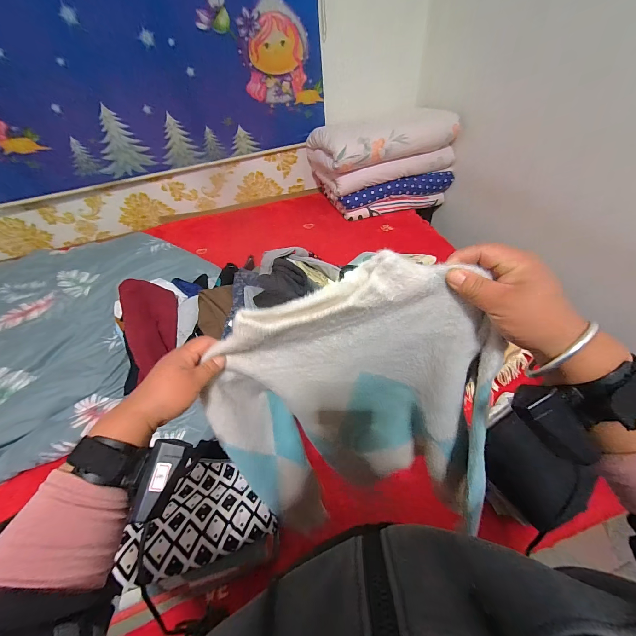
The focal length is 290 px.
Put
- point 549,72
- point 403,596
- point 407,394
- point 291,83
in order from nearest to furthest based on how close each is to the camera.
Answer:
point 403,596 → point 407,394 → point 549,72 → point 291,83

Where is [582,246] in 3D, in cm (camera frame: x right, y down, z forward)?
(101.9, -27.3, 112.2)

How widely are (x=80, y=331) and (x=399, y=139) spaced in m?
1.632

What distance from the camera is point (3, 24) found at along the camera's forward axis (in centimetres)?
114.9

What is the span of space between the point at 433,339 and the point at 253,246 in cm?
145.7

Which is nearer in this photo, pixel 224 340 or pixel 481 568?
pixel 481 568

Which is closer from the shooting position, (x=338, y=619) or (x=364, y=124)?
(x=338, y=619)

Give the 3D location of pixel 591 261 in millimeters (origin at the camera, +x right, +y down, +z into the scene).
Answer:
(1025, -213, 1095)

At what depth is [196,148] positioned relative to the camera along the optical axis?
1.603 meters

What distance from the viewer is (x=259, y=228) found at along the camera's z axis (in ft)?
5.484

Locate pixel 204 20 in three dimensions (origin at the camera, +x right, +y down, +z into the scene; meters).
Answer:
(-0.509, -1.333, 1.309)

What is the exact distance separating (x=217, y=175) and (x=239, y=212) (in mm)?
252

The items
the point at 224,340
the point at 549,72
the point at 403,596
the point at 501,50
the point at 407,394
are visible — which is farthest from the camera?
the point at 501,50

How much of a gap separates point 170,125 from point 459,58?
145.5 cm

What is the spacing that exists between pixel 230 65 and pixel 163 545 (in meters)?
1.879

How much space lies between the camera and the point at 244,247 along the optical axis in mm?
1626

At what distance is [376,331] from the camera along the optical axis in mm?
324

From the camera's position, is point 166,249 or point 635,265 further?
point 166,249

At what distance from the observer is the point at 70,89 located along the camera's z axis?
130.1 cm

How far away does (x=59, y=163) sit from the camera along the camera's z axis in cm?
144.7

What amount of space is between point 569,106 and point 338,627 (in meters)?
1.608

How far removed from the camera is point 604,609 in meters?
0.164

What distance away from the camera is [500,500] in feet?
2.113
